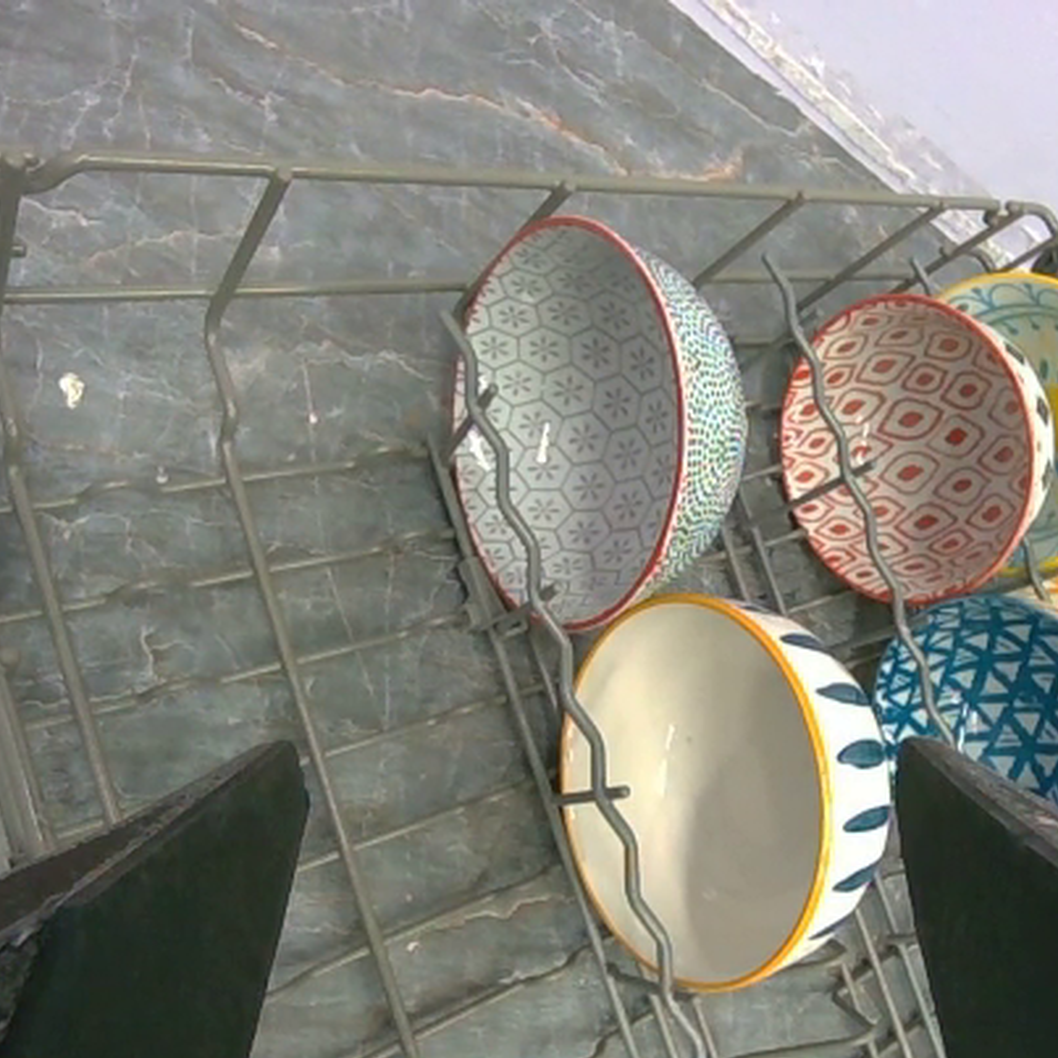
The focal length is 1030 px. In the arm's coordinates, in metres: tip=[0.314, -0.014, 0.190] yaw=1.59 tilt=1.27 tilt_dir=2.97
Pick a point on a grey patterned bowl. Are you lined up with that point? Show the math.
Grey patterned bowl: pixel (589, 418)
Spot straight below the gripper: (270, 874)
Offset right in the picture ≈ 0.070 m
Offset up in the picture ≈ 0.138 m
Picture right, in the arm's axes = (cos(yaw), sin(yaw)) = (cos(1.59), sin(1.59)) = (-0.019, 1.000)
Picture up, in the arm's axes = (-sin(yaw), cos(yaw)) = (-1.000, -0.019)
Move = offset right × picture right + offset up × picture up = 0.070 × (-0.019, 1.000) + 0.138 × (-1.000, -0.019) = (-0.139, 0.067) m
New position = tip + move = (0.314, -0.014) + (-0.139, 0.067) = (0.175, 0.053) m
Length of the move = √((-0.139)² + 0.067²) = 0.154 m
Lined up (within 0.02 m)? 0.154 ≥ 0.02, so no
